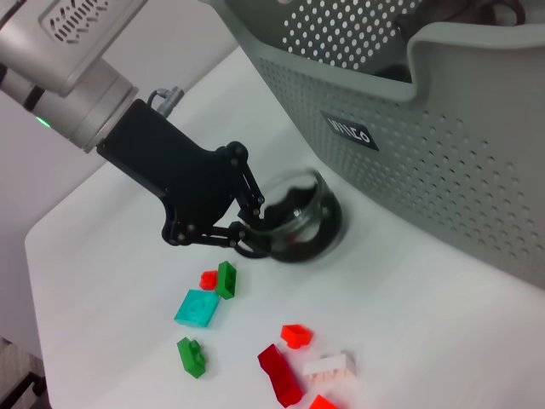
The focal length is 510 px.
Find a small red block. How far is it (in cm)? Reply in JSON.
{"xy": [298, 336], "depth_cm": 36.2}
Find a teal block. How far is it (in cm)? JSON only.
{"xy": [197, 308], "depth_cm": 44.2}
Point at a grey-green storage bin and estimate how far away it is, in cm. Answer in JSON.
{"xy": [455, 165], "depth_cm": 26.0}
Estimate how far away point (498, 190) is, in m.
0.248
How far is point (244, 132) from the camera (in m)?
0.624
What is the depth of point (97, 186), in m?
0.760
